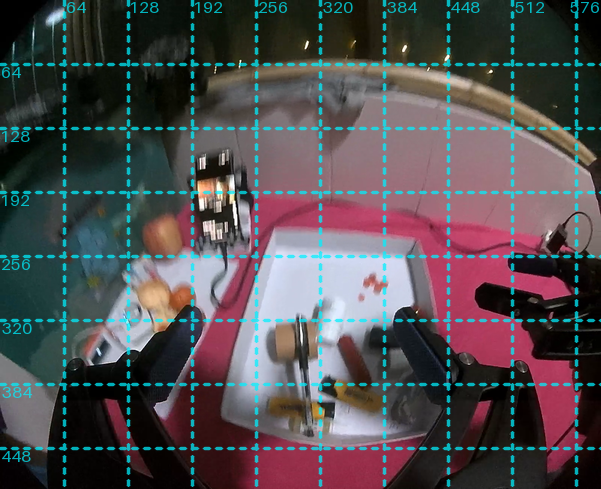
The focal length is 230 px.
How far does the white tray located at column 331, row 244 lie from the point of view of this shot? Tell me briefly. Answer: About 39.7 centimeters.
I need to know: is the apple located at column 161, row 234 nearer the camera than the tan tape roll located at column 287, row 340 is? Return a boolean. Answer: false
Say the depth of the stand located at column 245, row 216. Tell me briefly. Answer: I'd estimate 44.1 centimeters.
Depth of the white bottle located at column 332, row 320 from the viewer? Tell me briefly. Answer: 28.1 centimeters, roughly.
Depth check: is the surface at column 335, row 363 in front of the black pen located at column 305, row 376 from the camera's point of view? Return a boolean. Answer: false
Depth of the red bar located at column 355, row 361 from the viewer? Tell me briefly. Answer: The depth is 26.0 centimeters.
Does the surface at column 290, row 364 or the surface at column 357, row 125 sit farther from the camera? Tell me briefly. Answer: That would be the surface at column 357, row 125.
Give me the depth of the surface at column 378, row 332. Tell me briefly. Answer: Depth: 27.5 centimeters.
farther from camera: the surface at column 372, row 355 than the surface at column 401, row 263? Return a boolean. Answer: false
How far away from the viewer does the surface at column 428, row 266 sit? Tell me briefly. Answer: Its depth is about 37.0 centimeters.
